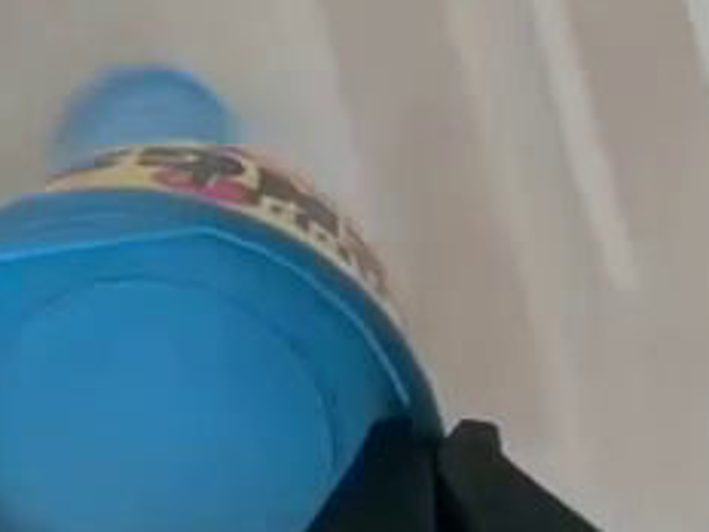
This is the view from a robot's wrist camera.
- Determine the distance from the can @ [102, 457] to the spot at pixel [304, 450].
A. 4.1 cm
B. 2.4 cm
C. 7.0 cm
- B
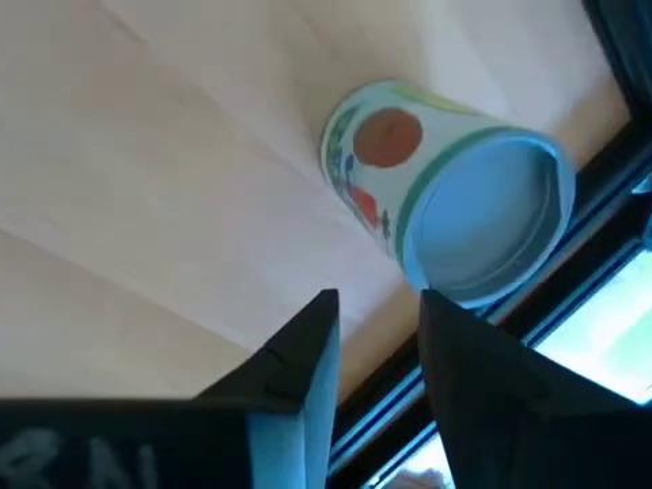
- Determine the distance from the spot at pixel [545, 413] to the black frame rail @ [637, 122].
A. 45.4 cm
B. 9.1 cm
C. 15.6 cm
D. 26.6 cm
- D
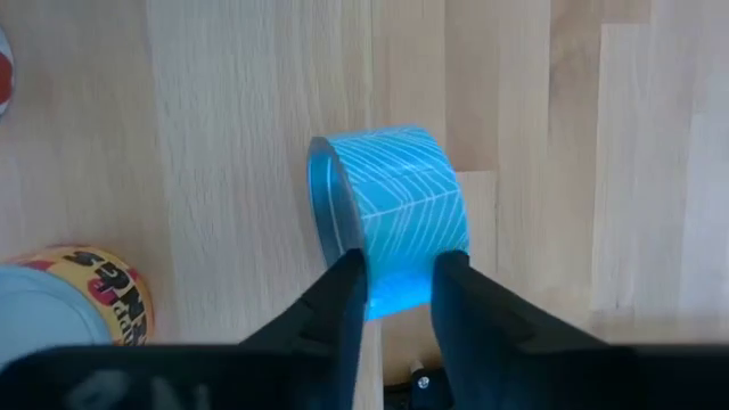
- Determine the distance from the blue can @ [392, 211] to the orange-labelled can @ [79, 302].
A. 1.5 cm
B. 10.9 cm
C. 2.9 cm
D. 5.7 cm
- B
